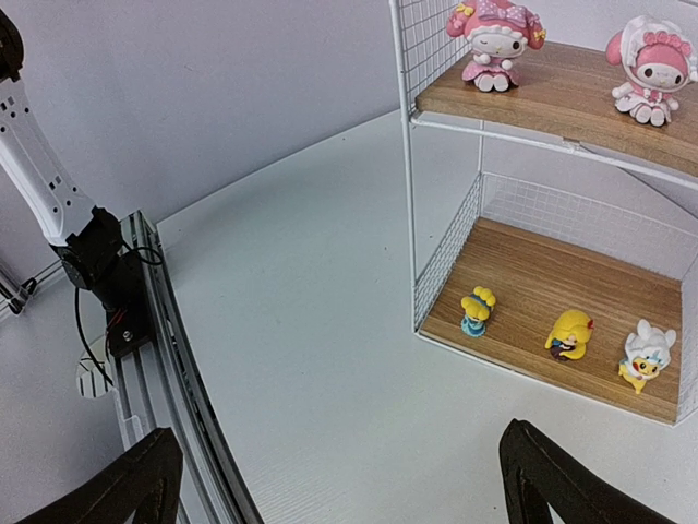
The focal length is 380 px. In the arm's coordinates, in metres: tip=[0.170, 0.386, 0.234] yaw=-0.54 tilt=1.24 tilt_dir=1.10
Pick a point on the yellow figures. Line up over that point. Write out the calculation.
Yellow figures: at (569, 334)
Going straight down, the gripper lands at: (392, 519)
Gap right in the picture ≈ 0.174 m
Gap up in the picture ≈ 0.123 m
Picture right, in the arm's axes = (cos(yaw), sin(yaw)) = (cos(-0.54), sin(-0.54)) = (0.858, -0.514)
Picture up, in the arm's axes = (-sin(yaw), cos(yaw)) = (0.514, 0.858)
Move = gap right * picture right + gap up * picture up = 0.174 * (0.858, -0.514) + 0.123 * (0.514, 0.858) = (0.213, 0.016) m
New position = tip + move = (0.170, 0.386) + (0.213, 0.016) = (0.383, 0.402) m
Distance to move = sqrt(0.213^2 + 0.016^2) = 0.214 m
Lined up before the move (within 0.02 m)? 0.214 >= 0.02, so no
